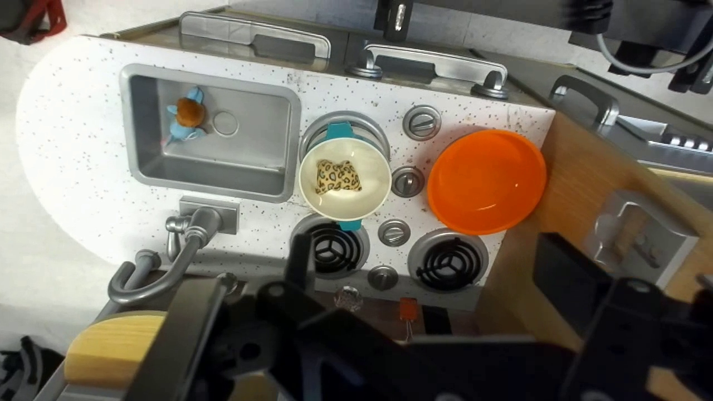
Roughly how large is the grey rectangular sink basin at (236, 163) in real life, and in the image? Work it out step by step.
Physical size ≈ 24.0 cm
Edges: (124, 121), (298, 146)
Apparent size = sqrt((298 - 124)^2 + (146 - 121)^2) = 176 px
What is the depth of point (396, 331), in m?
0.684
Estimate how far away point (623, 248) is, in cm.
38.7
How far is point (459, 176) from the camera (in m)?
0.576
